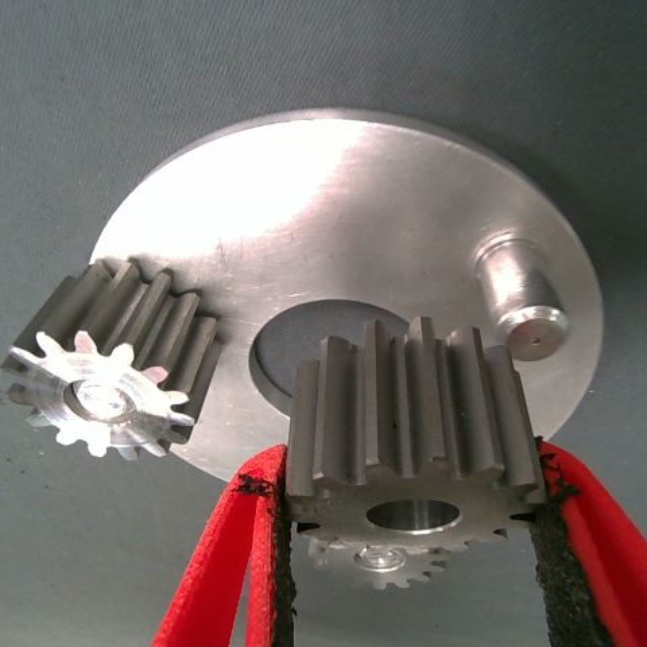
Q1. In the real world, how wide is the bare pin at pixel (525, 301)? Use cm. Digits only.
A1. 1.4

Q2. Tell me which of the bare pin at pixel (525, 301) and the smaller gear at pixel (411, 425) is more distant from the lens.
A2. bare pin

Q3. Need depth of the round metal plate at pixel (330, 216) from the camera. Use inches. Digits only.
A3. 4.5

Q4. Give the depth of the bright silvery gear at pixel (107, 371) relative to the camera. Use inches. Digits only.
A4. 4.2

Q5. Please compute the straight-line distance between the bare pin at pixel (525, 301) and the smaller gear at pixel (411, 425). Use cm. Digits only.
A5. 3.9

